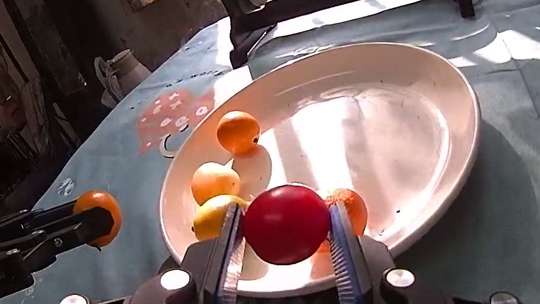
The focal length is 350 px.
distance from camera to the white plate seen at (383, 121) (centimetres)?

27.9 cm

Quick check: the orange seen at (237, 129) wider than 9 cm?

No

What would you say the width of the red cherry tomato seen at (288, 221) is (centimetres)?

2.9 cm

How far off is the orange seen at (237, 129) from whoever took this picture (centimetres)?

30.9 cm

